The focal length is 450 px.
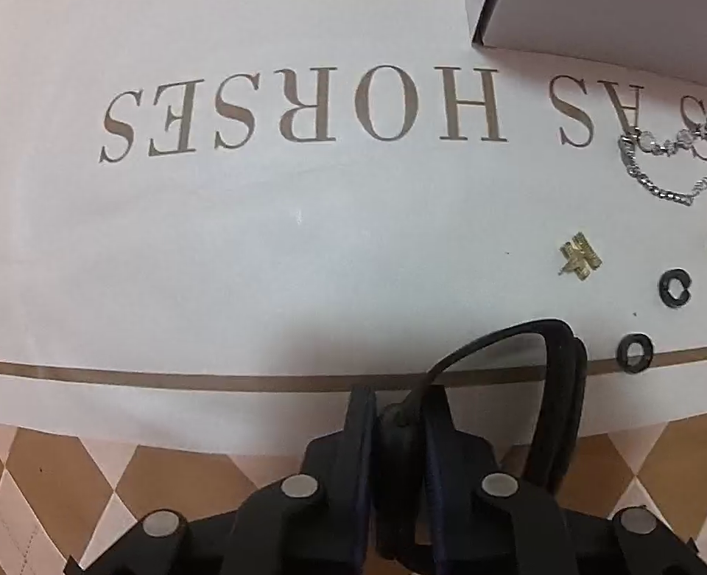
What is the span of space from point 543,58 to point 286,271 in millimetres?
117

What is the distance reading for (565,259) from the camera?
5.18 inches

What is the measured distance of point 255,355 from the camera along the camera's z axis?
5.25 inches

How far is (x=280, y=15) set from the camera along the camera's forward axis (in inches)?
5.62

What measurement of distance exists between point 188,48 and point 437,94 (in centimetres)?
9.3

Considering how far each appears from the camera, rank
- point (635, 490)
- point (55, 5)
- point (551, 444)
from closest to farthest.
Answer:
point (551, 444)
point (635, 490)
point (55, 5)

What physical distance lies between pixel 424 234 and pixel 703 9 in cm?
12.5

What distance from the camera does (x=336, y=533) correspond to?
2.82 inches

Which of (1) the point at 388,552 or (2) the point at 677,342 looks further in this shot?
(2) the point at 677,342

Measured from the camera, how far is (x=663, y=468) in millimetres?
124

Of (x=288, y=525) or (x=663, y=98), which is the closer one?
(x=288, y=525)

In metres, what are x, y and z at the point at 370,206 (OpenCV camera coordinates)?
(0.005, -0.024, 0.135)

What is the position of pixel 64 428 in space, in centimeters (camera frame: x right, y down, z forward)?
(-10.6, 5.1, 13.4)

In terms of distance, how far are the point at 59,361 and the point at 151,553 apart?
106 mm

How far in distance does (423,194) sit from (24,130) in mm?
165

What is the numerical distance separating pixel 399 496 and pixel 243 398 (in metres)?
0.056

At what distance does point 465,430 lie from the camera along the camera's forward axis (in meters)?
0.129

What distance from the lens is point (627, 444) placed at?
0.411 feet

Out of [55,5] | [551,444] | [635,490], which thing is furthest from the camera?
[55,5]

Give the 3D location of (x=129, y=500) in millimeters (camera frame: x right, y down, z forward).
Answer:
(-79, 74, 131)

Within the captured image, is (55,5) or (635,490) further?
(55,5)

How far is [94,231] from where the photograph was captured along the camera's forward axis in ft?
0.456

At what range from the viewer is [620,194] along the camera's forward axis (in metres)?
0.132
